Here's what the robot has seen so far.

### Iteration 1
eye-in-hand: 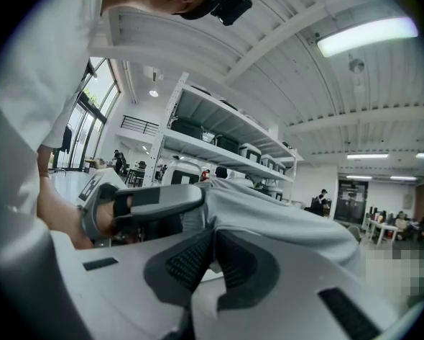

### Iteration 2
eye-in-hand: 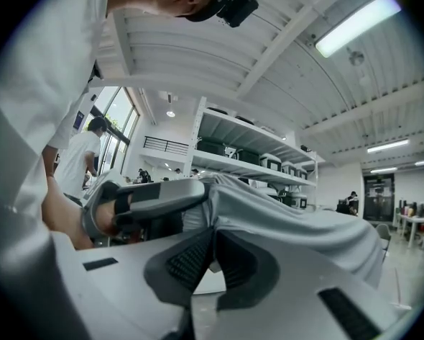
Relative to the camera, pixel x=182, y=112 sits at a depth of 19.1 feet.
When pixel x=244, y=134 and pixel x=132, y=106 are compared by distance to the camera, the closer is pixel x=244, y=134.
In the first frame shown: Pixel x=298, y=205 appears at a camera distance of 12.2 feet.
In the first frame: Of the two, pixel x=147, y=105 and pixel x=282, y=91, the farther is pixel x=147, y=105.
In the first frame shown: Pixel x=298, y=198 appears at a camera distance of 12.6 feet.
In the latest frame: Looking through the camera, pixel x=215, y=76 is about 4.7 feet away.
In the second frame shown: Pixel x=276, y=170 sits 3.9 feet from the camera.
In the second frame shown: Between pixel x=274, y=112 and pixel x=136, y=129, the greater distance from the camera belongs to pixel x=136, y=129.
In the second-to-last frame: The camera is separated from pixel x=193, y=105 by 3.2 feet.
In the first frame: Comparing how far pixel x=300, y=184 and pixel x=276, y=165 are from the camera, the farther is pixel x=300, y=184.
